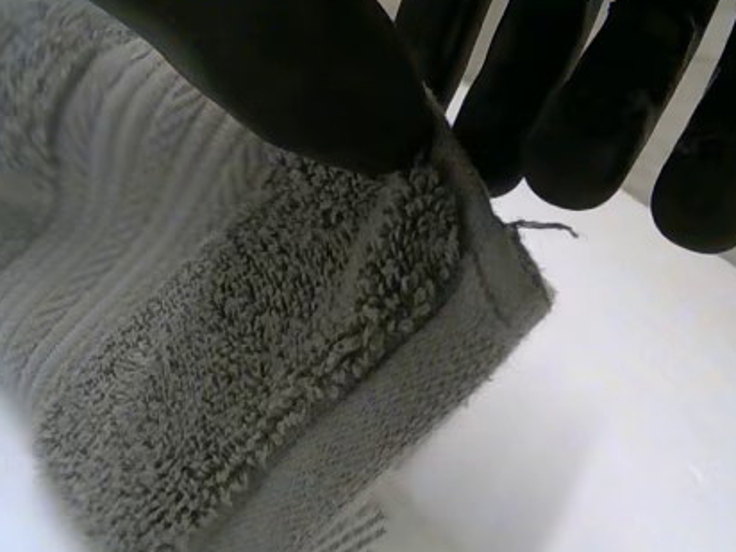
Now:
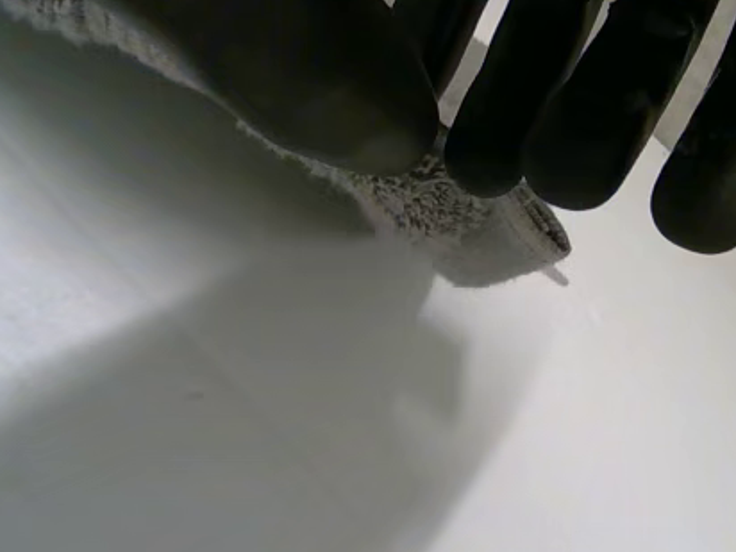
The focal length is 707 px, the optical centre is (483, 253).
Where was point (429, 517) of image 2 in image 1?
out of view
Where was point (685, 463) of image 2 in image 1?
out of view
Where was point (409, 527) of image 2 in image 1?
out of view
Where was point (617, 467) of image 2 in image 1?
out of view
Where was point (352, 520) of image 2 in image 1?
out of view
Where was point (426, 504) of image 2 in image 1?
out of view
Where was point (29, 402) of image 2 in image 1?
out of view
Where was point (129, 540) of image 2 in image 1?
out of view
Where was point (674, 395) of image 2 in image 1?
out of view
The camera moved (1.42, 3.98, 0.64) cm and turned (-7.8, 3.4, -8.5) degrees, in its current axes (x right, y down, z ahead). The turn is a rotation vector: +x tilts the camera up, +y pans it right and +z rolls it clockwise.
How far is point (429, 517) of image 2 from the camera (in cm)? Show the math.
In image 1: out of view, so can't triangulate
Depth: about 20.3 cm
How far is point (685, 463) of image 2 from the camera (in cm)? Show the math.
In image 1: out of view, so can't triangulate
Depth: about 31.0 cm
